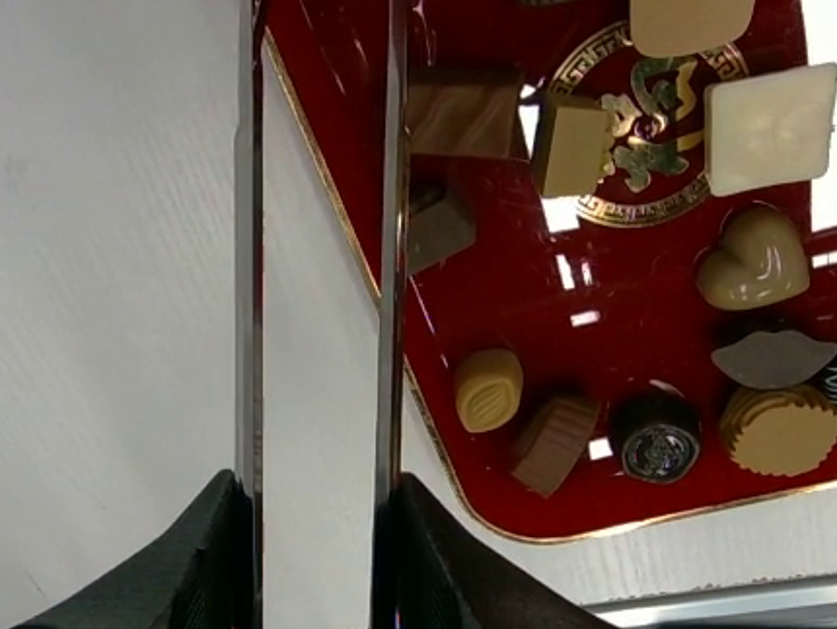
Jaw opening for the chocolate at 653,435 in cm? Probably around 2.6 centimeters.
